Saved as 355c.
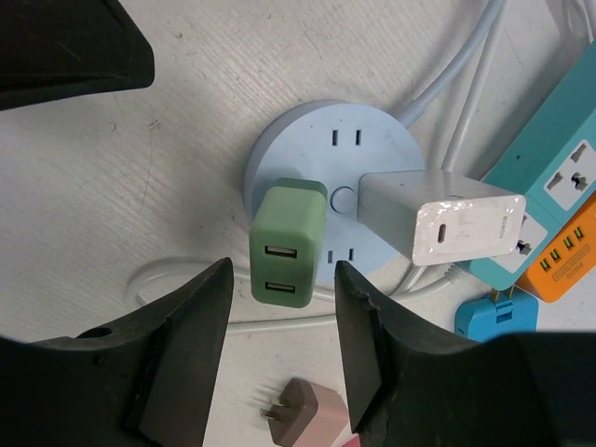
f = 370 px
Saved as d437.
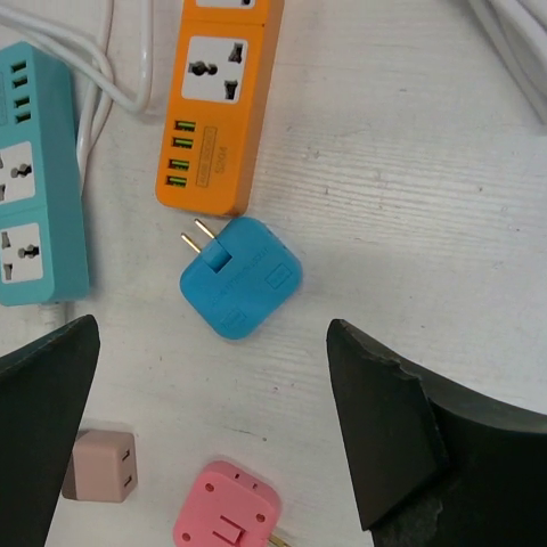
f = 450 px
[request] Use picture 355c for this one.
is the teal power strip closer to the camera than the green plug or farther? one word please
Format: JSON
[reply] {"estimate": "farther"}
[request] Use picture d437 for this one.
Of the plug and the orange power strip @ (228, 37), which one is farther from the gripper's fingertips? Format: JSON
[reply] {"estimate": "orange power strip"}
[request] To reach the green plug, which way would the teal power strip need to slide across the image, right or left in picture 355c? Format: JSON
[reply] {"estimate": "left"}
